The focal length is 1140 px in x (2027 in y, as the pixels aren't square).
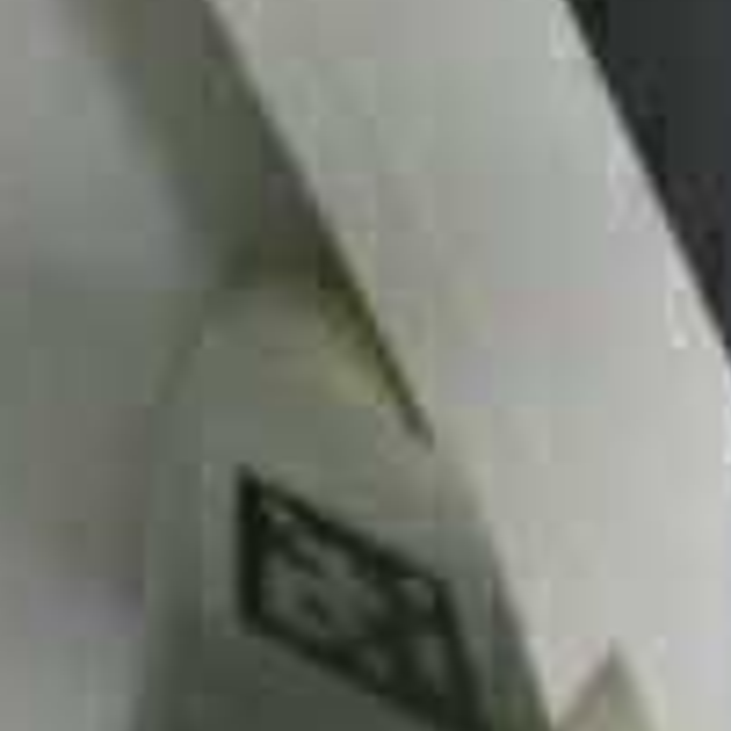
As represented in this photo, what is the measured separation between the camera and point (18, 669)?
0.498ft

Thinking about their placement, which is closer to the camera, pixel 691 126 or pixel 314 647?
pixel 314 647

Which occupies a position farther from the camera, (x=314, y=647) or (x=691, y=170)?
(x=691, y=170)

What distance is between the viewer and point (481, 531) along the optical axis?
0.118 meters

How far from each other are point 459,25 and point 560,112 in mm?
12

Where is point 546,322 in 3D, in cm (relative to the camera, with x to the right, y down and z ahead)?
(1.9, -0.3, 12.5)

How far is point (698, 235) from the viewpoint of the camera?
0.507 feet

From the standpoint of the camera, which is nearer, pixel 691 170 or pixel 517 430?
pixel 517 430

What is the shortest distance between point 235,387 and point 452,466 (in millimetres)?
24

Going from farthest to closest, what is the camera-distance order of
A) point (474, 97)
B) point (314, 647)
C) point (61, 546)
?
1. point (61, 546)
2. point (474, 97)
3. point (314, 647)

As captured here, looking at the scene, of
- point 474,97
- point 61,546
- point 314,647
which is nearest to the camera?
point 314,647

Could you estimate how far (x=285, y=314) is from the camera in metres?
0.137

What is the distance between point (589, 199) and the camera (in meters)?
0.123

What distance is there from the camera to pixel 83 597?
151mm

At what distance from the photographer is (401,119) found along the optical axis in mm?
120

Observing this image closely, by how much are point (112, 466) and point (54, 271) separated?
0.016 meters

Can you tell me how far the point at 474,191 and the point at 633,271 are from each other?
0.059 feet

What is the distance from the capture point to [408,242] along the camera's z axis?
122 millimetres

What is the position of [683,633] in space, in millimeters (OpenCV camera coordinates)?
(36, 17, 132)

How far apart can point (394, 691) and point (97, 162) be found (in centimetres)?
7.2

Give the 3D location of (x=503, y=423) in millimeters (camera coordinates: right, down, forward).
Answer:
(15, 4, 126)

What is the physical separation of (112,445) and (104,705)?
0.069ft

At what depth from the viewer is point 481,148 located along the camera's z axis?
121 mm
